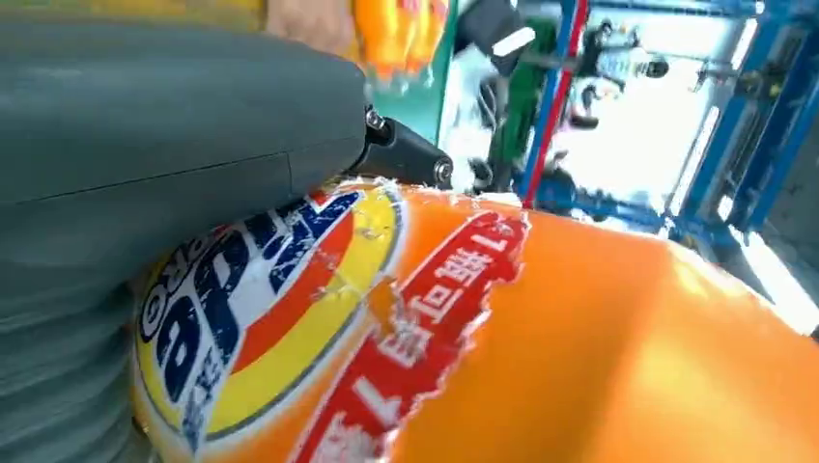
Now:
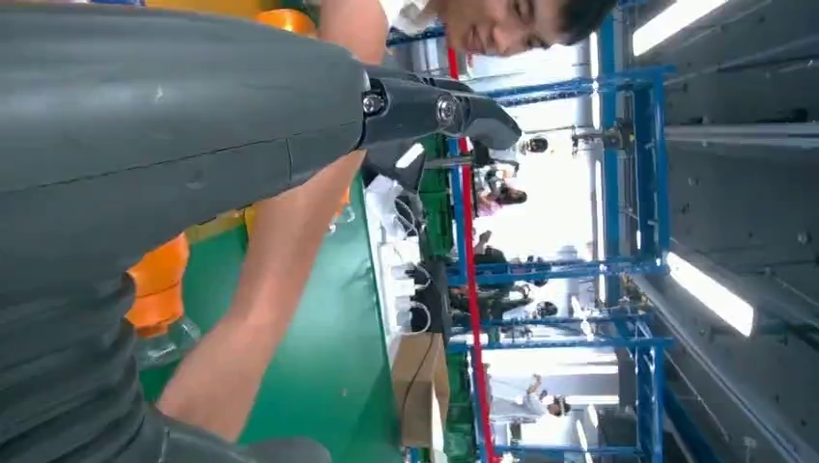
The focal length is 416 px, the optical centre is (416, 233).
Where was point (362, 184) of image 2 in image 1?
[451, 47]
